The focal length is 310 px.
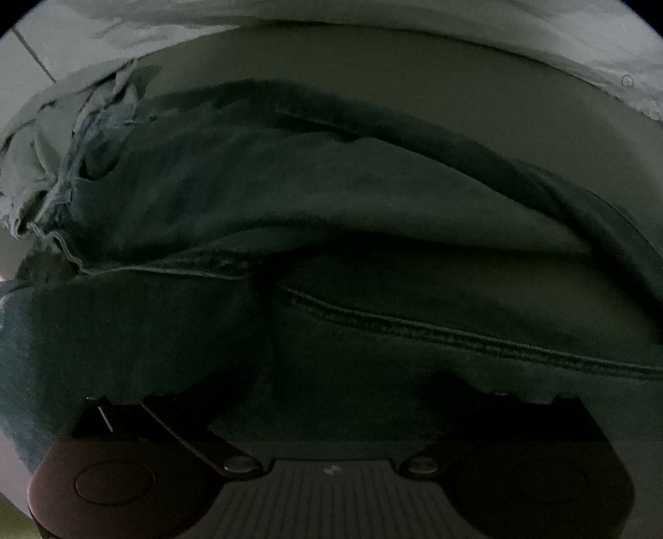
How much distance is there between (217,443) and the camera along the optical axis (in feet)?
0.217

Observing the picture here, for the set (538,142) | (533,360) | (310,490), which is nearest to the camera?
(310,490)

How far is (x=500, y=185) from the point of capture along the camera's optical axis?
14.3cm

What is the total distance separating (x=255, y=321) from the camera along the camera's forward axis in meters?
0.130

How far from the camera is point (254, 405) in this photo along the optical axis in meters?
0.118

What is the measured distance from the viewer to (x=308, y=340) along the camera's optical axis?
0.414 ft

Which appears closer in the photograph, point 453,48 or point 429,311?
point 429,311

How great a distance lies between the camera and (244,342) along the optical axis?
12.5cm

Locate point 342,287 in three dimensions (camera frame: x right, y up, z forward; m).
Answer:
(0.004, 0.005, 0.132)

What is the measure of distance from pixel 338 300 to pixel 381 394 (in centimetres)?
4.2

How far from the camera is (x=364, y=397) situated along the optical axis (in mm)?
117

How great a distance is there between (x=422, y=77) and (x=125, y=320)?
0.279 meters

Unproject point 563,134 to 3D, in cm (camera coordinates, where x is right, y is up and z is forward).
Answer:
(19.2, 13.6, 17.6)

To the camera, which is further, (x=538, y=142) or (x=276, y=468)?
(x=538, y=142)

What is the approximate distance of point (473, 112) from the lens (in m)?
0.186

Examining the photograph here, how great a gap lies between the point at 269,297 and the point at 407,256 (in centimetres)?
6.5

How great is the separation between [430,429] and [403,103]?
0.214 metres

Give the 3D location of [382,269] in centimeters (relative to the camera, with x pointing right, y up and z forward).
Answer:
(2.2, 1.3, 13.6)

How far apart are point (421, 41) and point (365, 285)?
305 millimetres

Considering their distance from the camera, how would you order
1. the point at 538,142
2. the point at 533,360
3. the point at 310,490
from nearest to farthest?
1. the point at 310,490
2. the point at 533,360
3. the point at 538,142

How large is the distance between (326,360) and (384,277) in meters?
0.044

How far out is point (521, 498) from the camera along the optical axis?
4.3 centimetres

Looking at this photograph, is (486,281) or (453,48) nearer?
(486,281)
